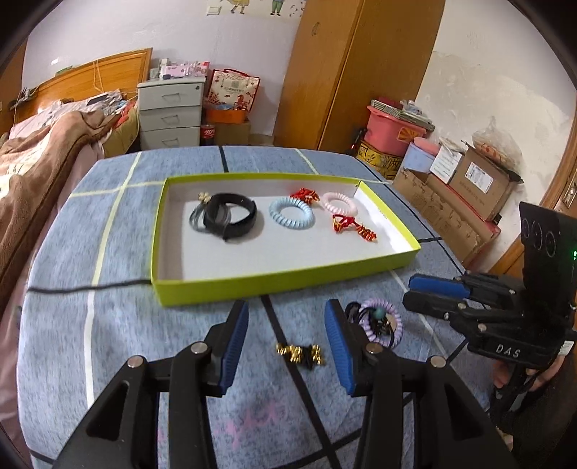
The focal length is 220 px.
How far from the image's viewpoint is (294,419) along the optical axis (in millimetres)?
114

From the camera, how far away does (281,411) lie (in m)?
0.12

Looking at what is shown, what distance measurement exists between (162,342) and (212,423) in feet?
0.22

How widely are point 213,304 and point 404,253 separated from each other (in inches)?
7.78

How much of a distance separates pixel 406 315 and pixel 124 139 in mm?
1271

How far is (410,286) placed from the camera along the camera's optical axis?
0.18 meters

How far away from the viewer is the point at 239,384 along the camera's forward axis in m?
0.13

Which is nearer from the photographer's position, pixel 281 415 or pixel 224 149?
pixel 281 415

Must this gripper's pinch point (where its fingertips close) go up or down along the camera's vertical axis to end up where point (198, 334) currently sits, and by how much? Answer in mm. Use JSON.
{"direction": "down", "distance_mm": 29}

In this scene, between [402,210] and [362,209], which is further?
[402,210]

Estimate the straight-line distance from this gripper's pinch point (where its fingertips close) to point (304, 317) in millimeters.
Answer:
51

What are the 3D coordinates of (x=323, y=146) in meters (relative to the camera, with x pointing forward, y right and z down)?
(1.083, 0.203, -0.540)

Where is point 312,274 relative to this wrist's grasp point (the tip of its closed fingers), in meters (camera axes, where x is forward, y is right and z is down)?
(0.047, 0.022, -0.014)

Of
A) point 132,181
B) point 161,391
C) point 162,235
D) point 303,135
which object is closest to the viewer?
point 161,391

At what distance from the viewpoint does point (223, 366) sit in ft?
0.23

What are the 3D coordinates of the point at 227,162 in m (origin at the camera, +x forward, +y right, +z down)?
(0.331, -0.093, -0.137)

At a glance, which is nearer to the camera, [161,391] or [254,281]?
[161,391]

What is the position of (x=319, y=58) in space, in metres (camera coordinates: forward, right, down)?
(0.884, 0.190, -1.051)

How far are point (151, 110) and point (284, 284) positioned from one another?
4.277 feet

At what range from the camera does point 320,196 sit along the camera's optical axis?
0.31m

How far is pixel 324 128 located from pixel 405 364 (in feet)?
3.79

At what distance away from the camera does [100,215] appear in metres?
0.20

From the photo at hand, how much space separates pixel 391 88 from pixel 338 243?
118.2 centimetres

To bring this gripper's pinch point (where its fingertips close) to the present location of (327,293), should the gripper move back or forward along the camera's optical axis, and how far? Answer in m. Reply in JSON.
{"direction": "forward", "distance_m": 0.067}

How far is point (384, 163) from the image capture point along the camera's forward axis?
3.336 ft

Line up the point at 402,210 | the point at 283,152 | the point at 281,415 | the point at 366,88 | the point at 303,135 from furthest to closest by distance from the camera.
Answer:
the point at 303,135 > the point at 366,88 > the point at 283,152 > the point at 402,210 > the point at 281,415

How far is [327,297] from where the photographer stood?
0.20 metres
